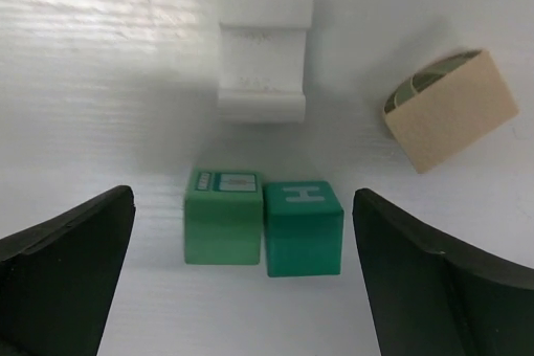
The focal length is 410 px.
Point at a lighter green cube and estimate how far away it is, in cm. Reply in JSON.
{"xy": [224, 217], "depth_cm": 15.2}
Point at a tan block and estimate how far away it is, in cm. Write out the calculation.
Location: (449, 110)
Edge pixels: (395, 138), (499, 73)
Span in the image = √((499 - 395)² + (138 - 73)²) = 123 px
Real span ≈ 4.4 cm
Depth = focal length × real span / span in the image = 410 × 4.4 / 123 = 14.7 cm
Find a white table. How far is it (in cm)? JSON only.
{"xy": [40, 35], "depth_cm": 15.8}
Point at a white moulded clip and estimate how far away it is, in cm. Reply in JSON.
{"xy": [266, 57], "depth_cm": 14.6}
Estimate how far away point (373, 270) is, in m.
0.12
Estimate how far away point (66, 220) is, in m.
0.11
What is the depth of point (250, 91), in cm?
14.9
